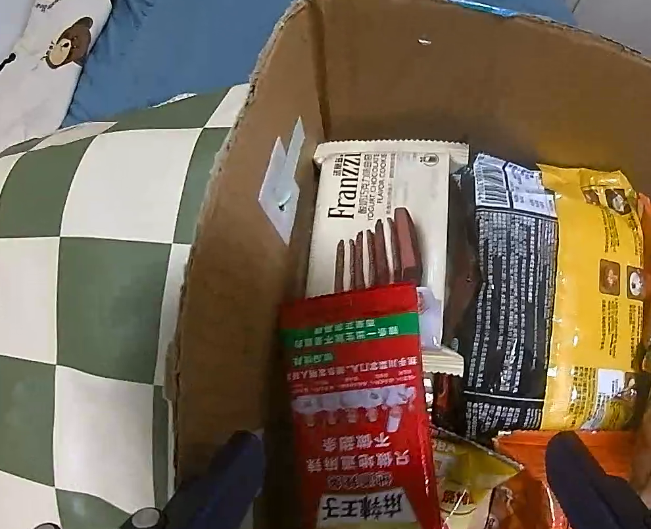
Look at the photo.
Question: Please verify whether the lens is less than 300mm from the red pack @ (363, 441). Format: JSON
Answer: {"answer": true}

Question: which one closer to camera, the point at (89, 302) or the yellow pack @ (594, 298)? Format: JSON
Answer: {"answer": "yellow pack @ (594, 298)"}

Question: Find the distance between the cardboard box @ (532, 93) and the camera. (Unit: mm) Format: JSON
Answer: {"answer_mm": 161}

Question: Guess how far the white Franzzi cookie pack @ (379, 218) is from the lens. (Unit: mm) Format: JSON
Answer: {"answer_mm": 179}

Question: How far is the black pack @ (505, 298) from me, looking through this camera (mm)? Format: JSON
Answer: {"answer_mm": 158}

